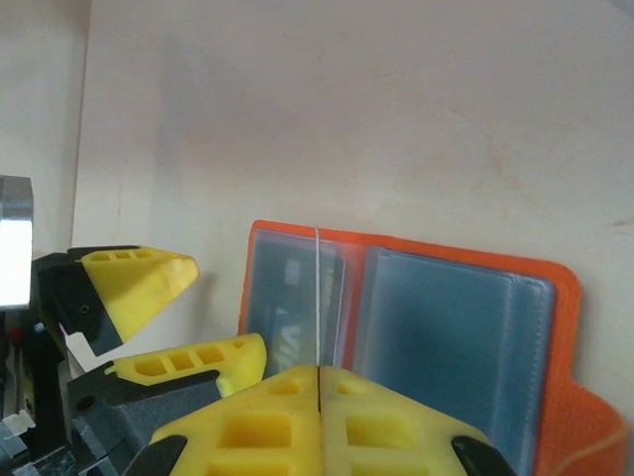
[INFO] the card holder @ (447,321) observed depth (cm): 14.0
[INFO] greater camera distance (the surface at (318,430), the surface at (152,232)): surface at (152,232)
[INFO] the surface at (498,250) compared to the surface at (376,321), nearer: surface at (498,250)
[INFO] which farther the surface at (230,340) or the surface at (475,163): surface at (230,340)
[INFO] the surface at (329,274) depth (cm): 17.8
